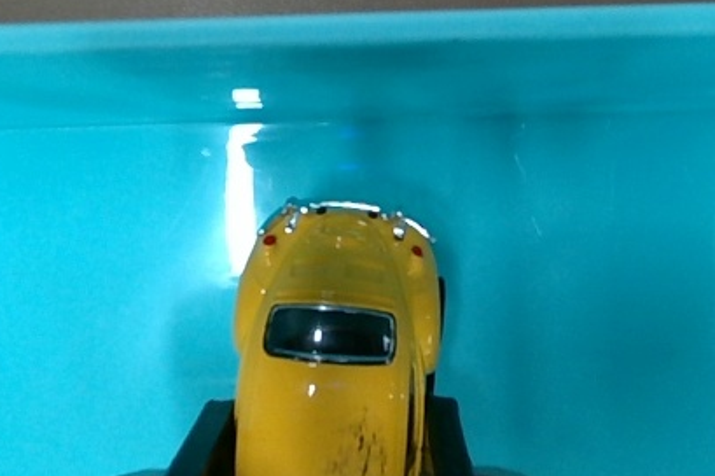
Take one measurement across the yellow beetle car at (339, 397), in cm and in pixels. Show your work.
Real size ≈ 3.7 cm
Edge pixels: (237, 394), (424, 401)
Size in pixels = √((424 − 237)² + (401 − 394)²) = 187 px
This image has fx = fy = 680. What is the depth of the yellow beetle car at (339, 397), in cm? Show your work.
Depth = focal length × real size / size in pixels = 680 × 3.7 / 187 = 13.5 cm
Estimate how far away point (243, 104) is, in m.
0.152
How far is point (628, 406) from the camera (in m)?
0.185
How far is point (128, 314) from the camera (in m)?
0.182
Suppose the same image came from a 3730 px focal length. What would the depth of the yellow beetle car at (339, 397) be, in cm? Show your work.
Depth = focal length × real size / size in pixels = 3730 × 3.7 / 187 = 73.8 cm
